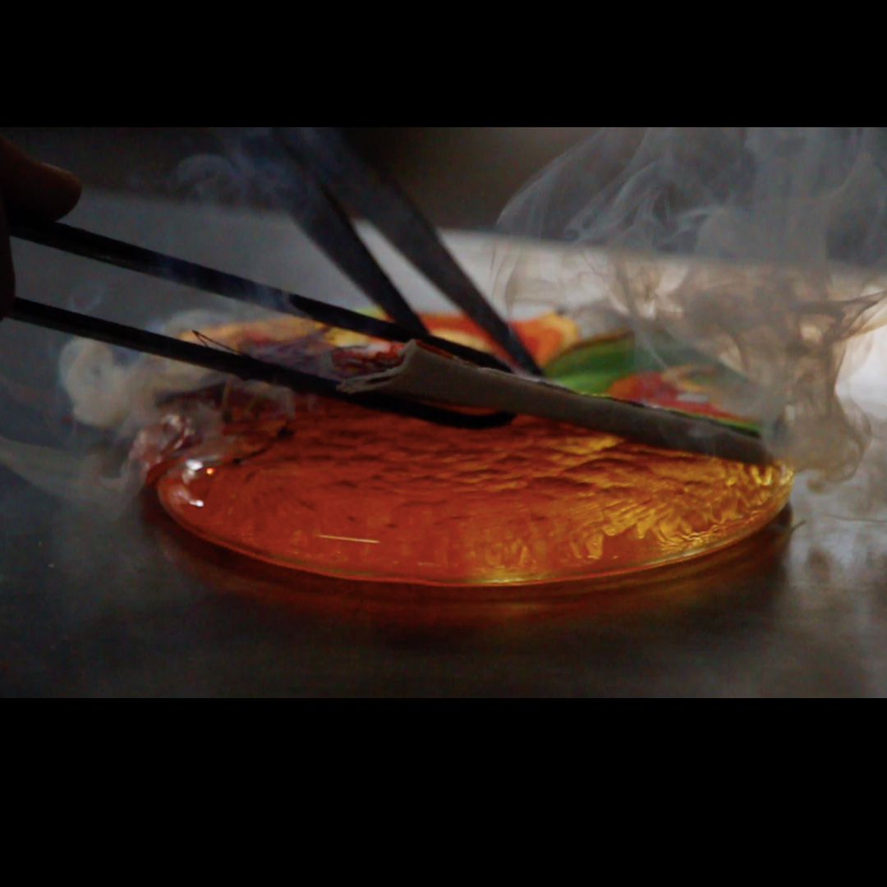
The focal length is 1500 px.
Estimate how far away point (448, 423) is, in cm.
54.1
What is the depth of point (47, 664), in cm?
45.2
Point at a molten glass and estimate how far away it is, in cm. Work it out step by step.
Pixel: (457, 497)
Endpoints: (159, 484), (780, 506)
Span in the image = √((780 - 159)² + (506 - 484)²) = 621 px
Physical span ≈ 22.0 cm
Depth = focal length · physical span / span in the image = 1500 · 22.0 / 621 = 53.1 cm
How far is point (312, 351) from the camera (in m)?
0.614
